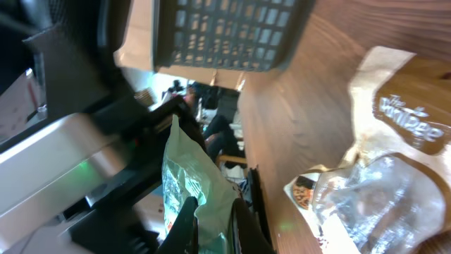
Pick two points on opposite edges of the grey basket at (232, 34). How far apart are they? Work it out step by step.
Real size ≈ 28.0 cm
Edges: (153, 35), (300, 35)
Apparent size = 300 - 153 = 147 px
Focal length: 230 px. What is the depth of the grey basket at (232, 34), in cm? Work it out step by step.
Distance from the camera = focal length · real size / apparent size = 230 · 28.0 / 147 = 43.8 cm
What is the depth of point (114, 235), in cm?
12.0
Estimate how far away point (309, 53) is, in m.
0.409
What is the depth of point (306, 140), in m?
0.375
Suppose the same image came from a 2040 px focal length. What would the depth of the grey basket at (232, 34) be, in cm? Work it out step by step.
Distance from the camera = focal length · real size / apparent size = 2040 · 28.0 / 147 = 388.6 cm
